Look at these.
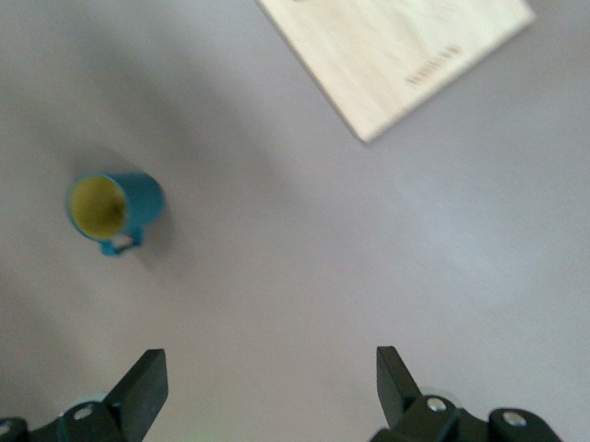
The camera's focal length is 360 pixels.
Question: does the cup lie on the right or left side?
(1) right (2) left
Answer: 2

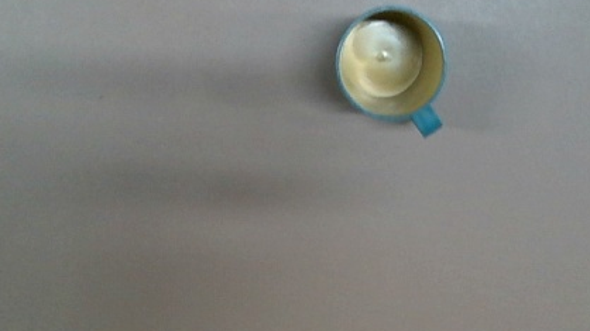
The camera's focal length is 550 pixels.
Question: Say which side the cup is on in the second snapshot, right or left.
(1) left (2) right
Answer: 2

